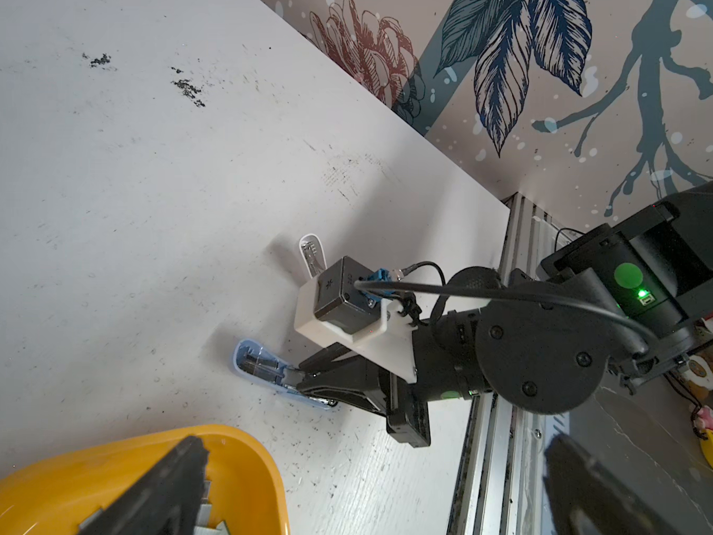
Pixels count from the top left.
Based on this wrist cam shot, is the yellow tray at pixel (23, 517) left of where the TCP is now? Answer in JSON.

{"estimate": true}

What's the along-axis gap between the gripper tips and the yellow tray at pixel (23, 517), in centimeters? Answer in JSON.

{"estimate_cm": 5.5}

